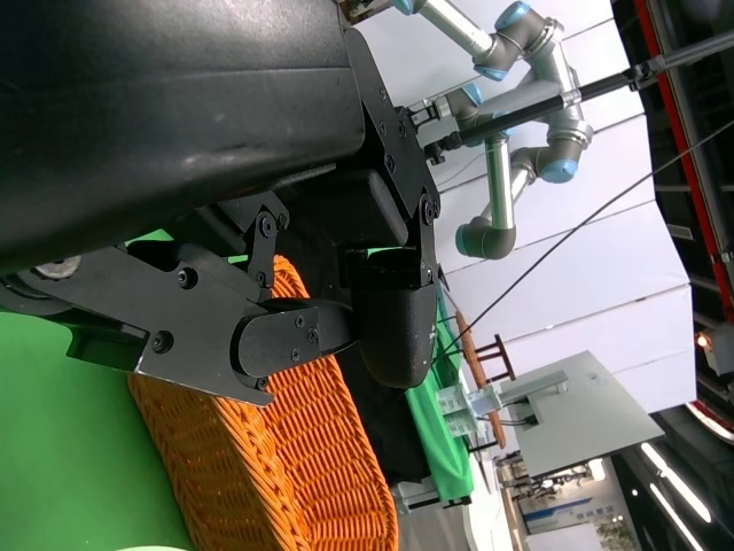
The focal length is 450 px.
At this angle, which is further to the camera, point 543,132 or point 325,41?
point 543,132

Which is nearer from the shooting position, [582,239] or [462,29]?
[462,29]

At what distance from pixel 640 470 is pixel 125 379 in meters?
5.300

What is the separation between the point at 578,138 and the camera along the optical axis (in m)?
1.517

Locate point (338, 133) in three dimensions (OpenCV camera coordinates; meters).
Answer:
(-0.007, -0.027, 0.086)

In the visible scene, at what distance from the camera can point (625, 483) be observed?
14.524 ft

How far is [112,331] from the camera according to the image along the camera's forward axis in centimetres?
7.9

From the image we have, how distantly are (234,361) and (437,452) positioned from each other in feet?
2.875

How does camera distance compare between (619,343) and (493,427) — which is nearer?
(493,427)

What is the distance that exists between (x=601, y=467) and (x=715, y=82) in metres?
3.336

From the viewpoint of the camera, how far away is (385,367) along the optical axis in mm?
146

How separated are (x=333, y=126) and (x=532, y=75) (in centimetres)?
166.5

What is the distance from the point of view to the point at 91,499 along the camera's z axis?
0.820 ft

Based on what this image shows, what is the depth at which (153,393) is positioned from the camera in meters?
0.295

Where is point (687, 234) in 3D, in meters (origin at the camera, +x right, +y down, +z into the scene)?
(2.576, -0.343, 3.668)

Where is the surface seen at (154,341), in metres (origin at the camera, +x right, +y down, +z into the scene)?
(-0.040, 0.012, 0.082)

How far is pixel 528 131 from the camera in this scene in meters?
1.618

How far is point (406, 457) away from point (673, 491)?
483.3 cm

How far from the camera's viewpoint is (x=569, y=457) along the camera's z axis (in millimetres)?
1149

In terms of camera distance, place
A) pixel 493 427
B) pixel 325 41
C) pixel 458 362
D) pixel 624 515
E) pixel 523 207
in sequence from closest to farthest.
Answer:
pixel 325 41
pixel 493 427
pixel 458 362
pixel 523 207
pixel 624 515

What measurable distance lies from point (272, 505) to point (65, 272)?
0.754ft

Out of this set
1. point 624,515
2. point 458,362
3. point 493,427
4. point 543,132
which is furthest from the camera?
point 624,515

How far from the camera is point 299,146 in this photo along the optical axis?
76mm
